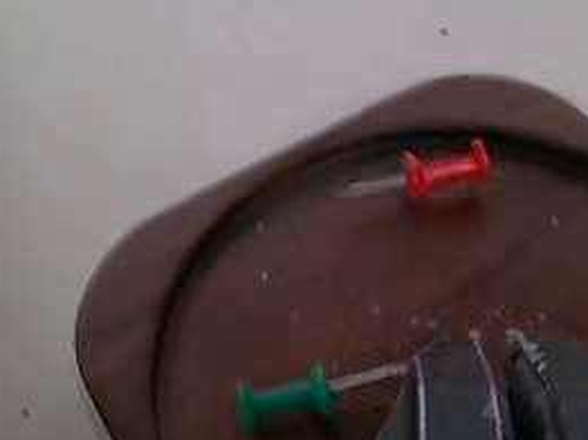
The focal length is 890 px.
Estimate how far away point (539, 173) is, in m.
0.149
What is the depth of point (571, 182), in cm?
14.8
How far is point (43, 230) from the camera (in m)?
0.155
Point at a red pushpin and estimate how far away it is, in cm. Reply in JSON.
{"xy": [423, 176], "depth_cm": 14.9}
